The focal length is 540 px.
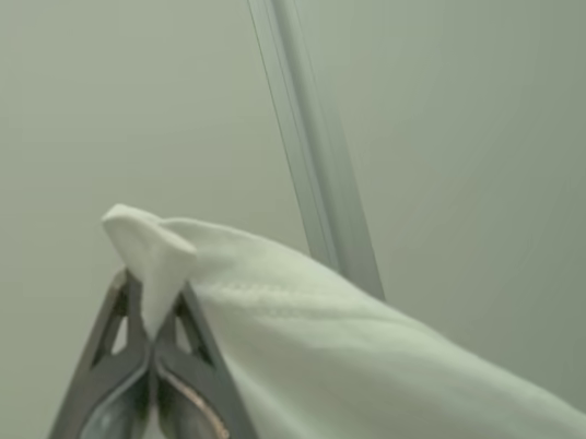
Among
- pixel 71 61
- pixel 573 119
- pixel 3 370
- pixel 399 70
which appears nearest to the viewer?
pixel 3 370

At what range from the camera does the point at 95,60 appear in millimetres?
464

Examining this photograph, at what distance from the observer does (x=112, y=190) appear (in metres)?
0.453

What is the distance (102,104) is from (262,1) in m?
0.204

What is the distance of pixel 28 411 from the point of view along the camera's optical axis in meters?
0.389

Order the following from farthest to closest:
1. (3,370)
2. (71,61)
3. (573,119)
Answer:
(573,119) > (71,61) > (3,370)

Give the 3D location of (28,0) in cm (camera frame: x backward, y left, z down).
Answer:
(-44.6, 23.4, -20.1)

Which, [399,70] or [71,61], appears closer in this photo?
[71,61]

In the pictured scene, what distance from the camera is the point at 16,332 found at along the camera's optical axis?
1.291ft

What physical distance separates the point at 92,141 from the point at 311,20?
272 mm

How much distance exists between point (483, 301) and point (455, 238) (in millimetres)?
78

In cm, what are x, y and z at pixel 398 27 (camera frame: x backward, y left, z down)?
(-66.5, -11.7, -22.2)

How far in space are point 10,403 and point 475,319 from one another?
493 millimetres

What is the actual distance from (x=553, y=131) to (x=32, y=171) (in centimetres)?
63.0

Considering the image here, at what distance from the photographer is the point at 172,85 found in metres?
0.497

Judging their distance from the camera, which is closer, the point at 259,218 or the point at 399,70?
the point at 259,218

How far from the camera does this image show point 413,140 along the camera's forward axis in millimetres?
647

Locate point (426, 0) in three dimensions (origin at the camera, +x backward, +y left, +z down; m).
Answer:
(-0.693, -0.154, -0.261)

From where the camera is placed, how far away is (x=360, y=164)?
1.991 ft

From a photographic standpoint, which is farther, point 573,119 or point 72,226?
point 573,119

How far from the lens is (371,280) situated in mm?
578

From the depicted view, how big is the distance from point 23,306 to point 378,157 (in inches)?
15.90

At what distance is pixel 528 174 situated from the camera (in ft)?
2.353
